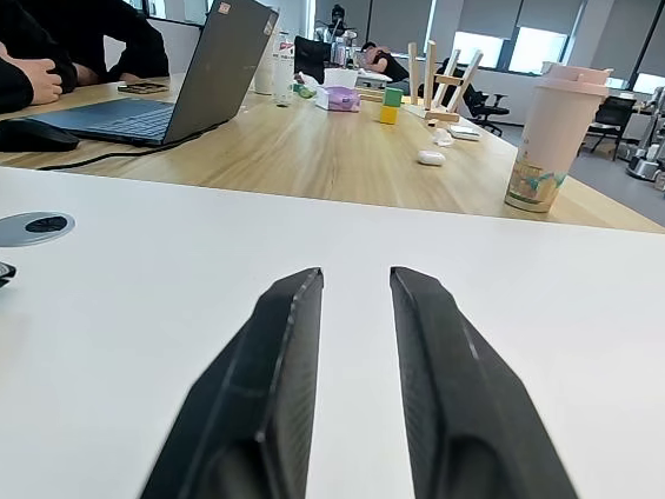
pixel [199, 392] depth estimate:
61 millimetres
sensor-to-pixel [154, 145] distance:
553 millimetres
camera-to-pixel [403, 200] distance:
493 millimetres
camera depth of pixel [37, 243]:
294 millimetres
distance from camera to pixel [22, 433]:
155 millimetres
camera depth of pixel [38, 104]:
738 millimetres
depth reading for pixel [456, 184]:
584 millimetres
